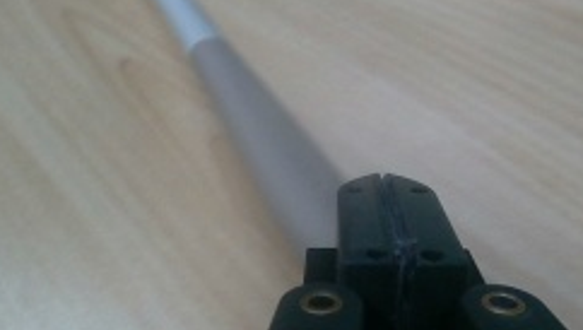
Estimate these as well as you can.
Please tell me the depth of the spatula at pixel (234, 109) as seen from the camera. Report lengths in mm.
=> 176 millimetres, roughly.
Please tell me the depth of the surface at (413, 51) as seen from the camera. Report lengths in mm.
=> 183 millimetres, roughly.
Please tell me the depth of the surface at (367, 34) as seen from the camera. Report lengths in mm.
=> 191 millimetres, roughly.
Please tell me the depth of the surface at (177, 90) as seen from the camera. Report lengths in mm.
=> 190 millimetres, roughly.
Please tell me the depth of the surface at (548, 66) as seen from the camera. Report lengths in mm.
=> 168 millimetres, roughly.
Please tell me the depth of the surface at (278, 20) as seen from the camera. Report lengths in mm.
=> 205 millimetres, roughly.
